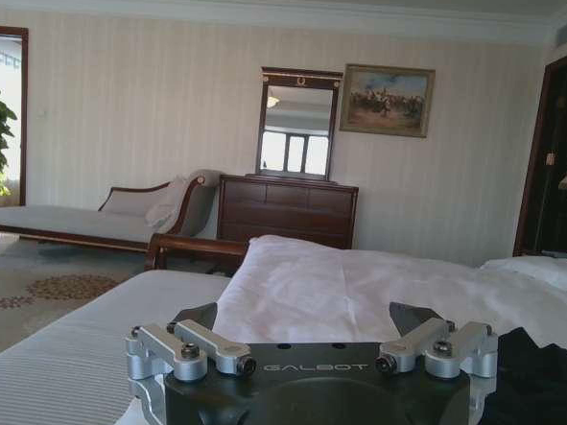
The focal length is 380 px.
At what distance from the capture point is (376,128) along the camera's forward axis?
3.452 m

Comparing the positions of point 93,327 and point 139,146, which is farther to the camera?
point 139,146

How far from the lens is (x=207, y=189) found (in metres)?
3.125

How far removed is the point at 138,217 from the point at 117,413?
294.2 centimetres

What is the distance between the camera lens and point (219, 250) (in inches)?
65.94

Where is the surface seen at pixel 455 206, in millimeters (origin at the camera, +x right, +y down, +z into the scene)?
(1578, -53, 3469)

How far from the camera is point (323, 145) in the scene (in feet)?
11.396

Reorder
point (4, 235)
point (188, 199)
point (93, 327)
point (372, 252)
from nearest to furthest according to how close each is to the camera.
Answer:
1. point (93, 327)
2. point (372, 252)
3. point (188, 199)
4. point (4, 235)

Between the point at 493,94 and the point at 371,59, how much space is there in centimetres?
112.5

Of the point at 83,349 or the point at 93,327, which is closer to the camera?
the point at 83,349

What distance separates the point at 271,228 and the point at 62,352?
2303 mm

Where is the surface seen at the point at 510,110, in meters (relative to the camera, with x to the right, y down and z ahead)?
(2.022, -0.905, 3.367)

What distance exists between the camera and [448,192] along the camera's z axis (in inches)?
136.33

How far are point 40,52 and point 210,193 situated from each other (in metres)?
2.172

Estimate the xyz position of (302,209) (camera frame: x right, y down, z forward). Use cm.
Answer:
(15.6, -2.3, 308.7)

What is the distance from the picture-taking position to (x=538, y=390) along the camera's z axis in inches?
19.03

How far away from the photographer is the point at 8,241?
359.5 cm

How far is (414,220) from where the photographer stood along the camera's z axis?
3505 mm

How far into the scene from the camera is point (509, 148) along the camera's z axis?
3392 millimetres

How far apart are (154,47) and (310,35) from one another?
1433mm

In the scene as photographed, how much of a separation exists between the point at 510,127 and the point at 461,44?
85.1cm

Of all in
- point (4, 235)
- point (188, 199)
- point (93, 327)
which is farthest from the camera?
point (4, 235)

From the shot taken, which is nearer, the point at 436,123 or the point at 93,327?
the point at 93,327
